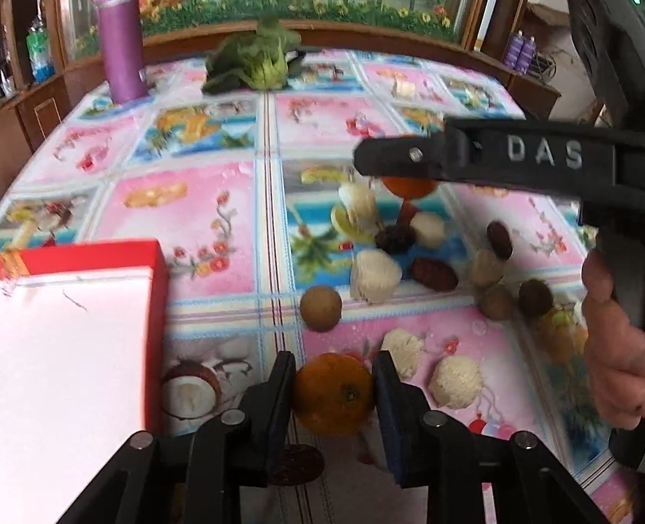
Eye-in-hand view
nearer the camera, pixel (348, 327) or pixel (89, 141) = pixel (348, 327)
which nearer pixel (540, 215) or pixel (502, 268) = pixel (502, 268)
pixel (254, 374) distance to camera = 5 inches
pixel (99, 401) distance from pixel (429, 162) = 7 inches
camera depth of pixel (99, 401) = 4 inches
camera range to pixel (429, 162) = 4 inches
